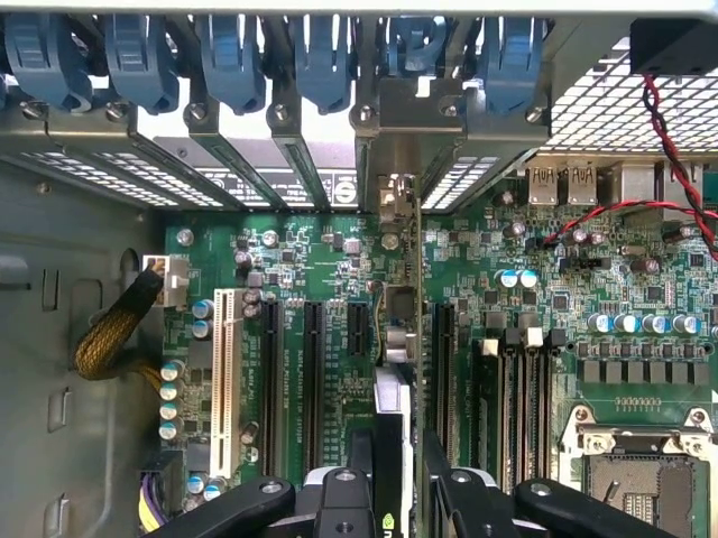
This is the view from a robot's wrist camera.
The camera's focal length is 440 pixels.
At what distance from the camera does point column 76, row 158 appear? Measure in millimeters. approx. 125 millimeters
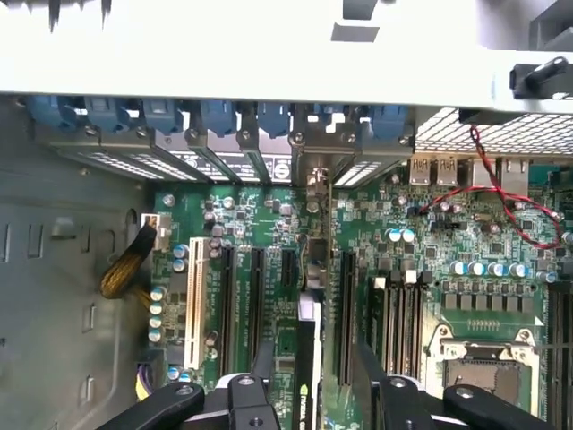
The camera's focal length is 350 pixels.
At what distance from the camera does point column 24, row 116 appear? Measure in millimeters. approx. 134 millimeters
